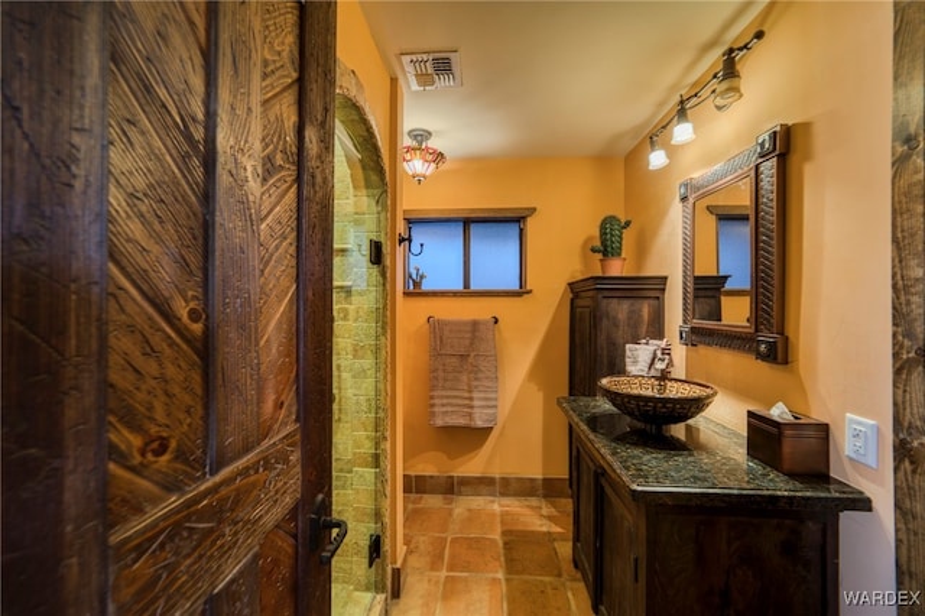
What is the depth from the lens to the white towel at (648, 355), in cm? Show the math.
Edge pixels: (624, 357), (671, 357)
Physical span across the view ≈ 24.1 cm
Span in the image = 671 - 624 = 47 px
Focal length ≈ 390 px
Depth = focal length * physical span / span in the image = 390 * 24.1 / 47 = 200.0 cm
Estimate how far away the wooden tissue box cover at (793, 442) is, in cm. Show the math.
Edge pixels: (746, 442), (829, 442)
Physical span across the view ≈ 25.4 cm
Span in the image = 829 - 746 = 83 px
Depth = focal length * physical span / span in the image = 390 * 25.4 / 83 = 119.3 cm
